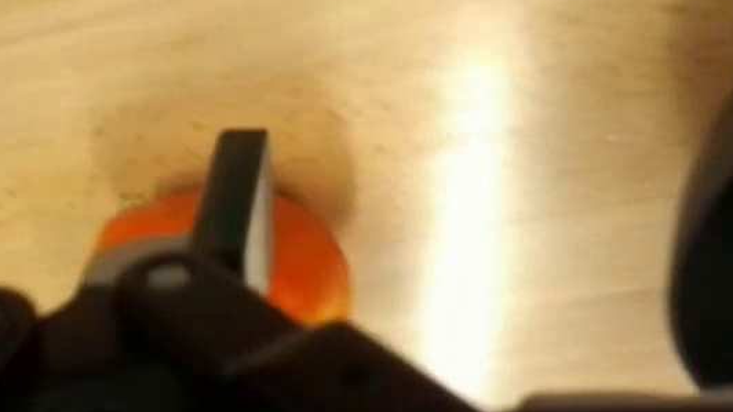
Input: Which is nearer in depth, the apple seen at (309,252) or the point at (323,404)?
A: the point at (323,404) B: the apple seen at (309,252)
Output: A
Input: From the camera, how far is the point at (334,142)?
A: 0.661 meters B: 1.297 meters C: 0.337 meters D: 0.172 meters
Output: C
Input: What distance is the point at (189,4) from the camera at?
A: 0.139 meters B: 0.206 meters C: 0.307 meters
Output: C
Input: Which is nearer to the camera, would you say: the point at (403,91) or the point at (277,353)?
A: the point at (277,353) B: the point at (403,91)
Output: A
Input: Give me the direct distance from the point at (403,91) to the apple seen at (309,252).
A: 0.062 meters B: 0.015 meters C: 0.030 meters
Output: A
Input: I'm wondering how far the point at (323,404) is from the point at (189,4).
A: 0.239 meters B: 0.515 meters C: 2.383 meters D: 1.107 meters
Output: A
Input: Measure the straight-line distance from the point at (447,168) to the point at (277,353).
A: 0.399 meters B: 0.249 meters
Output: B
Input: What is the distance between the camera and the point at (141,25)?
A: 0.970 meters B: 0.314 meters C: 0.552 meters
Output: B
